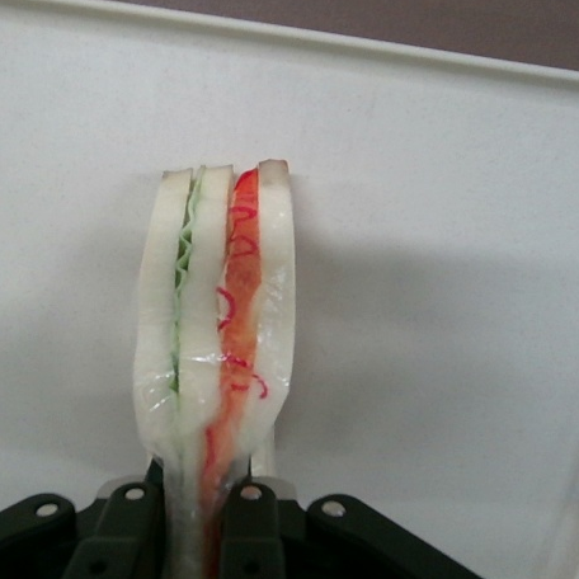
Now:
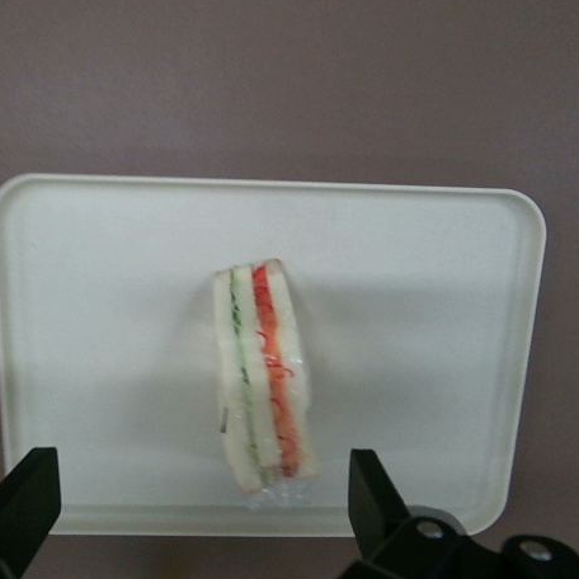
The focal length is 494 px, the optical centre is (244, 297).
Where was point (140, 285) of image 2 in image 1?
[34, 193]
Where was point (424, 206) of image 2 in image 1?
[531, 109]
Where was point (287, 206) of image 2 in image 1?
[294, 81]
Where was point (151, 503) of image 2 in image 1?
hidden
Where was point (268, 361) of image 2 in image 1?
[223, 347]
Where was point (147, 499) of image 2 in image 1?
hidden
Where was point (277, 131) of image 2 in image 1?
out of view
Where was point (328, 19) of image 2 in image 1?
out of view
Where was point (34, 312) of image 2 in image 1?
out of view
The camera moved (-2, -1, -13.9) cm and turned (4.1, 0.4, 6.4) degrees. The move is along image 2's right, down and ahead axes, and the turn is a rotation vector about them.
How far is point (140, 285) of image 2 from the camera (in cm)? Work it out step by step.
Match in image 1: (34, 193)
Lens distortion: small
Corrected for the turn = (34, 193) rotated by (-4.1, -0.4, -6.4) degrees = (24, 253)
Disparity in x = 24 − 140 = -116 px
Pixels from centre = 24 − 244 = -220 px
Depth = (focal length × move right − pixels from centre × move ahead) ÷ disparity = (494 × (-2) − (-220) × (-13.9)) ÷ (-116) = (-988 − 3058) ÷ (-116) = -4046 ÷ (-116) = 34.9 cm
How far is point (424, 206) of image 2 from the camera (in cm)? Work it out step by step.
Match in image 1: (531, 109)
Lens distortion: small
Corrected for the turn = (531, 109) rotated by (-4.1, -0.4, -6.4) degrees = (499, 120)
Disparity in y = 120 − 206 = -86 px
Pixels from centre = 120 − 297 = -177 px
Depth = (focal length × move down − pixels from centre × move ahead) ÷ disparity = (494 × (-1) − (-177) × (-13.9)) ÷ (-86) = (-494 − 2460.3) ÷ (-86) = -2954.3 ÷ (-86) = 34.4 cm
